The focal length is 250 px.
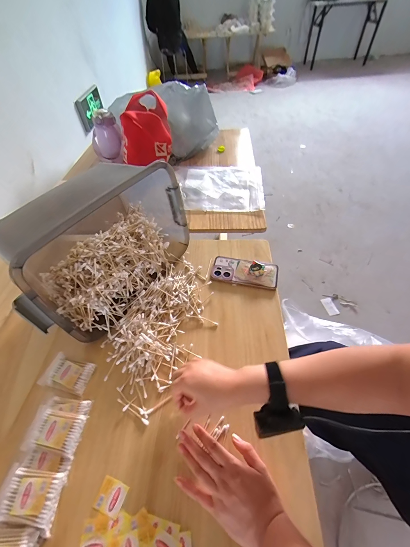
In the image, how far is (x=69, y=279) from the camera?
0.504 meters

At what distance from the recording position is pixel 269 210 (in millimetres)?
1680

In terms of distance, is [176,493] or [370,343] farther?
[370,343]

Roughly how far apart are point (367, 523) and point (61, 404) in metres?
0.927

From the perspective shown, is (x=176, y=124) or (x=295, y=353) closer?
(x=295, y=353)

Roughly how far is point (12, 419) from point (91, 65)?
75.94 inches

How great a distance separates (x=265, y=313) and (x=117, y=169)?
0.454m

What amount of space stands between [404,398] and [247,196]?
71.0 cm

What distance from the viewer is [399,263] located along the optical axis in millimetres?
1398

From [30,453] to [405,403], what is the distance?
1.799 feet

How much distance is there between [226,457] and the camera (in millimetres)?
366

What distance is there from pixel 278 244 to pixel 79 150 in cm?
121.5

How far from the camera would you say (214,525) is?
34.9cm

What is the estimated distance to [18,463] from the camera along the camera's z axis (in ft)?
1.261

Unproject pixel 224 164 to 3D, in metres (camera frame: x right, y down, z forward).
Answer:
(0.082, -0.458, 1.034)

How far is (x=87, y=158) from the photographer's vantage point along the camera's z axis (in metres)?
1.132

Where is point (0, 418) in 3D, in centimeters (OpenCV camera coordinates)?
(-37.3, 26.5, 45.0)

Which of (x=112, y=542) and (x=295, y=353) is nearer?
(x=112, y=542)

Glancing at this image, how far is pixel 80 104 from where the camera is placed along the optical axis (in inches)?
53.01

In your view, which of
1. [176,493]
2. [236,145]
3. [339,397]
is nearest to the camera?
[339,397]

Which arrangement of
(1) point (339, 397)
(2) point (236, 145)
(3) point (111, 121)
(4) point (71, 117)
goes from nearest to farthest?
(1) point (339, 397) < (3) point (111, 121) < (2) point (236, 145) < (4) point (71, 117)

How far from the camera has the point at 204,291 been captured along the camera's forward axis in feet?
1.947

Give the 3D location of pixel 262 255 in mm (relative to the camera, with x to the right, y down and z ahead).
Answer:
(157, -49, 672)
